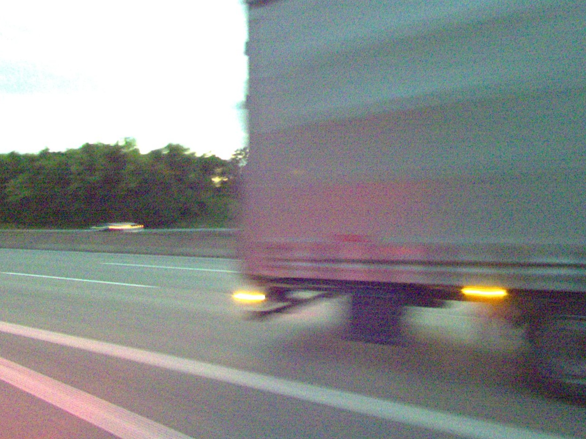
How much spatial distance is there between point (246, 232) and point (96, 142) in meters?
73.3

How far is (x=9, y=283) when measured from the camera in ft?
35.0

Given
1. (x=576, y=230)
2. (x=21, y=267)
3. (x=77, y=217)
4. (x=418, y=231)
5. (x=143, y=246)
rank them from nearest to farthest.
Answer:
(x=576, y=230)
(x=418, y=231)
(x=21, y=267)
(x=143, y=246)
(x=77, y=217)

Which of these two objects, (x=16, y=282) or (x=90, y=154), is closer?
(x=16, y=282)

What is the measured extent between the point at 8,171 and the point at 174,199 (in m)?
30.9

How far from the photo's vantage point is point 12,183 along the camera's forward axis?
7160cm

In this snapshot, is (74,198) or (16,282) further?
(74,198)

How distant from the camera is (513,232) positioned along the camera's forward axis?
388 centimetres

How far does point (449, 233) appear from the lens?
4.11 m

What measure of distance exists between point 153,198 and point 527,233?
67.9 metres

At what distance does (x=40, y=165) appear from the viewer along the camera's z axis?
73811 millimetres

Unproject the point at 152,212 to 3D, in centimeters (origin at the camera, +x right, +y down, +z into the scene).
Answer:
(-2085, -98, 6749)

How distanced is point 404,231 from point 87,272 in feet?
38.4

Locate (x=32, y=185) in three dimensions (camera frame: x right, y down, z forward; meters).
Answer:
(-43.26, -5.49, 73.75)

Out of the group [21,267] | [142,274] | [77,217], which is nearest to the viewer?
[142,274]

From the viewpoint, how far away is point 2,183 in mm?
74253

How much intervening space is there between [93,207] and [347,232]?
73.1m

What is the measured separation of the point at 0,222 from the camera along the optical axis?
245 feet

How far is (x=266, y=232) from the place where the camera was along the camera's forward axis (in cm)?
500

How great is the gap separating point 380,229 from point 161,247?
1737cm

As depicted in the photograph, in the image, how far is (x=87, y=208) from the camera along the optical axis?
71.9 meters

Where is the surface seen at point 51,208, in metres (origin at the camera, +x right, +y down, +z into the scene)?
(-37.05, -1.68, 68.62)

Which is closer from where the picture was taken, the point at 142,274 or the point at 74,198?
the point at 142,274
